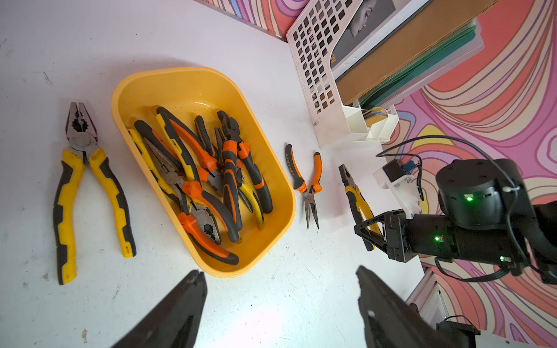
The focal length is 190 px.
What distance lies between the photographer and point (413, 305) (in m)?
0.532

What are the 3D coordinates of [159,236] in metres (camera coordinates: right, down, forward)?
(-0.148, 0.075, 0.239)

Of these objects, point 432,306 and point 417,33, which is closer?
point 417,33

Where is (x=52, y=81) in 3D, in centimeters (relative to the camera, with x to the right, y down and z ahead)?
(-25.7, -9.5, 22.0)

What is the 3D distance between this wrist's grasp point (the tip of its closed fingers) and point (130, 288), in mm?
211

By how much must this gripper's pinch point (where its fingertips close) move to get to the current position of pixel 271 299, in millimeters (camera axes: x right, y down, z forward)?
(-13, 137, 208)

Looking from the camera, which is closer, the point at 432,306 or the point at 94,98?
the point at 94,98

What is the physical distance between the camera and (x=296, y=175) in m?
0.389

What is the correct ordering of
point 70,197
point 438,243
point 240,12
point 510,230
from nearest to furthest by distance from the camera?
point 70,197 < point 510,230 < point 438,243 < point 240,12

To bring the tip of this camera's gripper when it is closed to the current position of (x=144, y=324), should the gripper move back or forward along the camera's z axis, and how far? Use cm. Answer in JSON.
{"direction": "back", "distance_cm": 3.2}

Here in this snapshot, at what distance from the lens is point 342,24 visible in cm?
41.1

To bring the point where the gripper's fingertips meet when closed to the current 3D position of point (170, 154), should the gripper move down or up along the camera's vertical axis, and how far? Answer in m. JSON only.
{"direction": "up", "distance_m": 0.071}

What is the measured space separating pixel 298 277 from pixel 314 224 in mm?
100

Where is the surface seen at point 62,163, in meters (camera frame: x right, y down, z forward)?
(-0.221, -0.007, 0.198)

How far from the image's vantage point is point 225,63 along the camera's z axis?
37.9 cm

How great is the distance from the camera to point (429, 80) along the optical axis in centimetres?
46.1

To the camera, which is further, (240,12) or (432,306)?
(432,306)

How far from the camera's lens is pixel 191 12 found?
365mm

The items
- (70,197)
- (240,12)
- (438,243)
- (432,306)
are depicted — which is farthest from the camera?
(432,306)

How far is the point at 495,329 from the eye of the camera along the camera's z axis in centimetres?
57.5

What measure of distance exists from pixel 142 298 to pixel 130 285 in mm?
19

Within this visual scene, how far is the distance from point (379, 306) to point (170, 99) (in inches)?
12.51

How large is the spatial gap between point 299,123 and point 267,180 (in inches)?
7.66

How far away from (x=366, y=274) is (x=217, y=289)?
9.43 inches

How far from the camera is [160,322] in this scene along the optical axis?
0.063 metres

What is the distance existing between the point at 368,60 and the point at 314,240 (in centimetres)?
37.2

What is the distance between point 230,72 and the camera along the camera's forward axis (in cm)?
38.1
